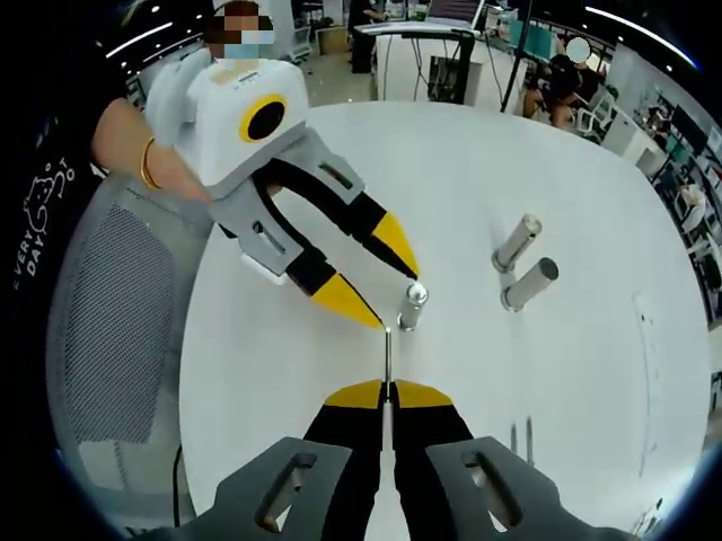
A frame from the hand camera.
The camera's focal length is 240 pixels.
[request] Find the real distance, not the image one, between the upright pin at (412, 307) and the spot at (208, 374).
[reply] Approx. 7.8 inches
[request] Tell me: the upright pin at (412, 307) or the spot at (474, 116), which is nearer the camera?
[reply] The upright pin at (412, 307)
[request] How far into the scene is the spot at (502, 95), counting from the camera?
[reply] Approx. 50.3 inches
